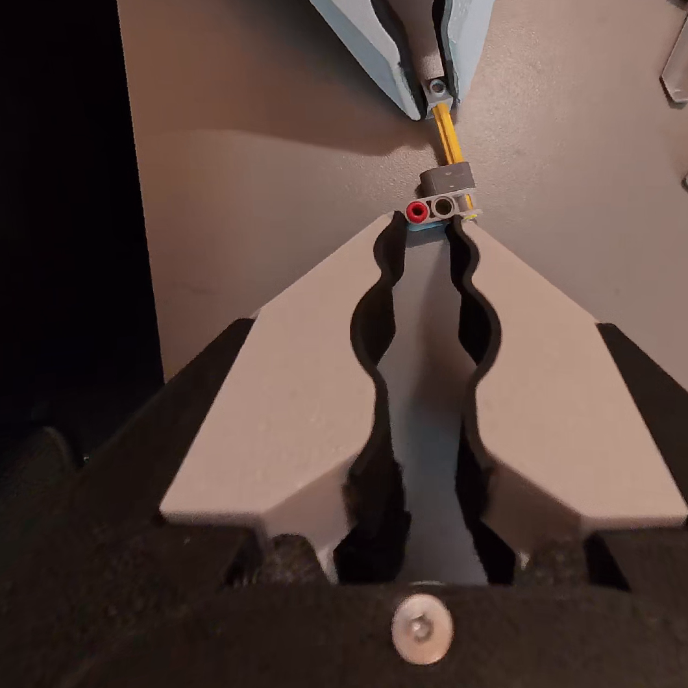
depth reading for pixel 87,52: 9.4 inches
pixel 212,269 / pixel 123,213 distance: 5.9 inches
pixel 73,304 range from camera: 11.5 inches
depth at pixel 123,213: 10.9 inches
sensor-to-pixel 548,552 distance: 2.4 inches
